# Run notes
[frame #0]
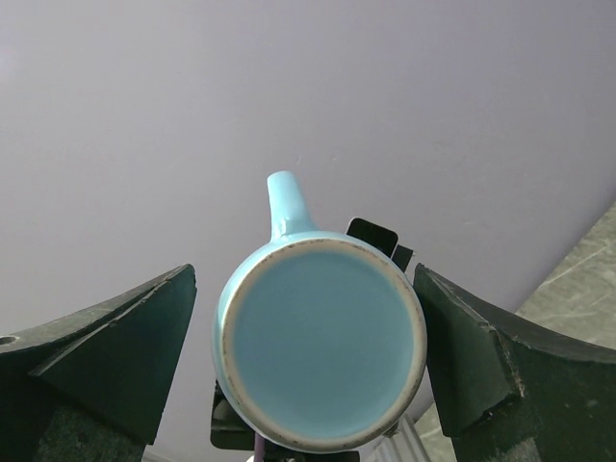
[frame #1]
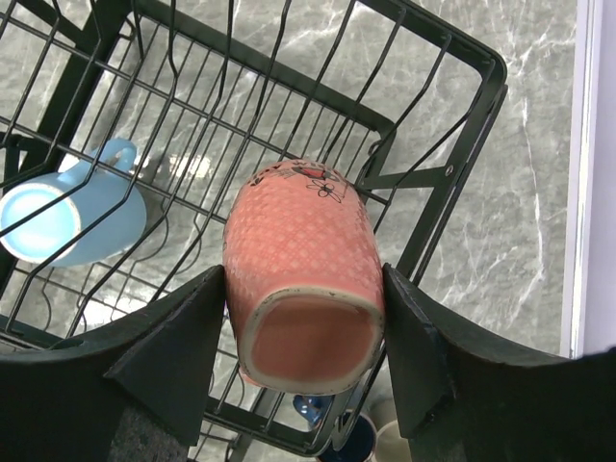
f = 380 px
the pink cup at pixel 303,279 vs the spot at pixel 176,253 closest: The pink cup at pixel 303,279.
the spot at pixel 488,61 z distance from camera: 17 centimeters.
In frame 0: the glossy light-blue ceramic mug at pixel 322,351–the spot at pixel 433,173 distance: 52 centimeters.
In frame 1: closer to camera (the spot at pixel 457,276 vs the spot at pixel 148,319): The spot at pixel 148,319.
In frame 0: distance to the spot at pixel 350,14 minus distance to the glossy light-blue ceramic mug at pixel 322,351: 39 centimeters.
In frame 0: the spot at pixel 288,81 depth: 51 centimeters.
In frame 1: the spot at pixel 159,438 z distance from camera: 9 centimeters.
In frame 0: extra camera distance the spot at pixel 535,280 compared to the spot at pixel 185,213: 10 centimeters.
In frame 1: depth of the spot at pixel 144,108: 39 centimeters.
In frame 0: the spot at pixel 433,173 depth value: 58 centimeters.
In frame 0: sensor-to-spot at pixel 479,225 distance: 61 centimeters.
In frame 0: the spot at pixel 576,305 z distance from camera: 56 centimeters.
